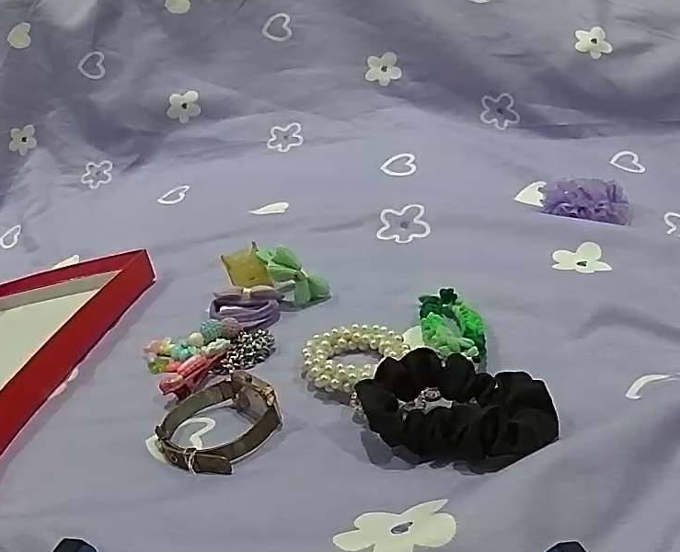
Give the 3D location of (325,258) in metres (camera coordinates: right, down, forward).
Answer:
(-0.011, -0.013, 0.434)

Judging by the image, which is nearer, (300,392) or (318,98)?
(300,392)

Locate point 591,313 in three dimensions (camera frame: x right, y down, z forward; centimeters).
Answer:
(14.9, 1.7, 31.3)

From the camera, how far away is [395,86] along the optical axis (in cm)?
63.9

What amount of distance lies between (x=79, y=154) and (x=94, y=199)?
8.6cm

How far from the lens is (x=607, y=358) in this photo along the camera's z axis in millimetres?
279

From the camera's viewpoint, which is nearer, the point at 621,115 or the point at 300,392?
the point at 300,392

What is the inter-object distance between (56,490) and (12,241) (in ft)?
1.65

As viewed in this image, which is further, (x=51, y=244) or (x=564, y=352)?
(x=51, y=244)

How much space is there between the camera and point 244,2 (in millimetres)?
663

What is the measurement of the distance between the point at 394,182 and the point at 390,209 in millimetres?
95

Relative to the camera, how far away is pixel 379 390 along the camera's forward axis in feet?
0.79

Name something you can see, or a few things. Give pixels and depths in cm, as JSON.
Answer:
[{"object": "black scrunchie", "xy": [455, 418], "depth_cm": 22.8}]

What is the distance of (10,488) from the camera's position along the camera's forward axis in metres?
0.25

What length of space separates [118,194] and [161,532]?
0.53 metres

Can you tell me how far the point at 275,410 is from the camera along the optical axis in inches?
10.68

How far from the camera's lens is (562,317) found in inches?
12.47

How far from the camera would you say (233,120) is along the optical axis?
0.67 m
